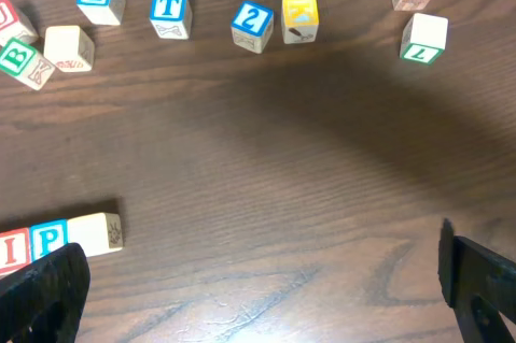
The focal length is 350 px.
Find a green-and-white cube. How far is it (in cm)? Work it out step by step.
Position in the image: (21, 61)
Endpoints: (16, 79), (34, 48)
Size in the image = √((34 − 16)² + (79 − 48)²) = 36 px
Real size ≈ 3.1 cm
Distance from the camera = focal length × real size / size in the image = 350 × 3.1 / 36 = 30.1 cm
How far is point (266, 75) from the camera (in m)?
0.328
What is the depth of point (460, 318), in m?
0.086
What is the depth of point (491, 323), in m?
0.080
